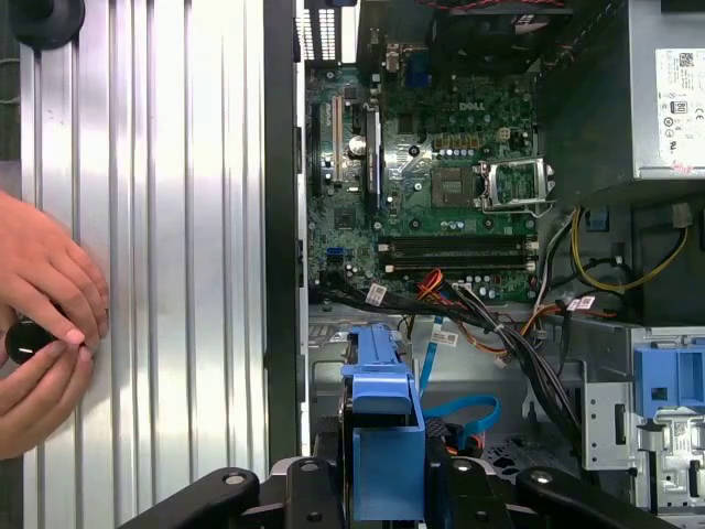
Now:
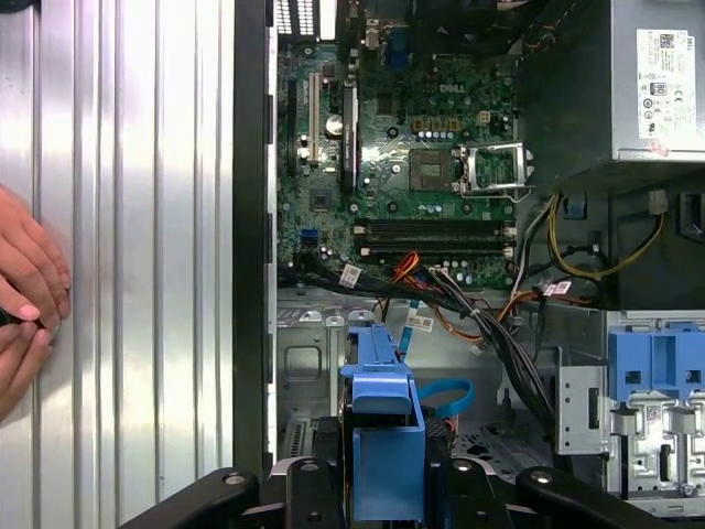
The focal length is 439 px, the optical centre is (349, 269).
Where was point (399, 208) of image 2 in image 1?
[421, 225]
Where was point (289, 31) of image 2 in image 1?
[311, 57]
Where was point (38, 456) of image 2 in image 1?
[80, 468]
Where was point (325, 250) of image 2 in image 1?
[350, 268]
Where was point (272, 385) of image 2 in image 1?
[305, 402]
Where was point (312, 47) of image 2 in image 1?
[334, 71]
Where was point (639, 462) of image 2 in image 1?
[668, 478]
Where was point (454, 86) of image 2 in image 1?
[473, 104]
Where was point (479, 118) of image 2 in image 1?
[499, 135]
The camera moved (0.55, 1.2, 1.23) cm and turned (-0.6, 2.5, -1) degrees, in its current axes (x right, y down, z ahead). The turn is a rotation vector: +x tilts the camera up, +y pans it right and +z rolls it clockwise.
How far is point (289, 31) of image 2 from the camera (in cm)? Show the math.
In image 1: (311, 57)
Lens distortion: small
Corrected for the turn = (311, 57) rotated by (0.6, -2.5, 1) degrees = (295, 50)
Disparity in y = 50 - 31 = 19 px
Pixels from centre = 50 - 269 = -219 px
Depth = (focal length * move down - pixels from centre * move ahead) / disparity = (439 * 1.2 - (-219) * 1.23) / 19 = (526.8 - (-269.37)) / 19 = 796.17 / 19 = 41.9 cm
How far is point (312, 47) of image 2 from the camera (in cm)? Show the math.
In image 1: (334, 71)
Lens distortion: small
Corrected for the turn = (334, 71) rotated by (0.6, -2.5, 1) degrees = (318, 65)
Disparity in y = 65 - 47 = 18 px
Pixels from centre = 65 - 269 = -204 px
Depth = (focal length * move down - pixels from centre * move ahead) / disparity = (439 * 1.2 - (-204) * 1.23) / 18 = (526.8 - (-250.92)) / 18 = 777.72 / 18 = 43.2 cm
